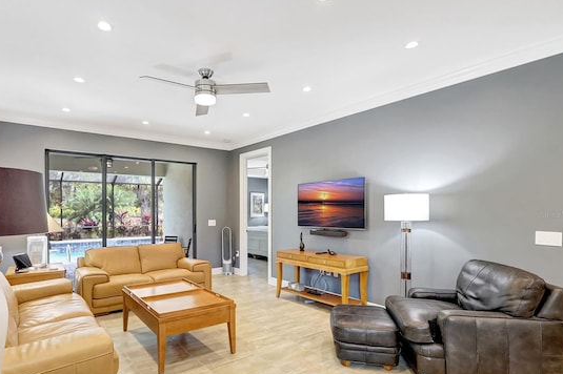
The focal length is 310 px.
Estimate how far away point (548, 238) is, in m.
2.727
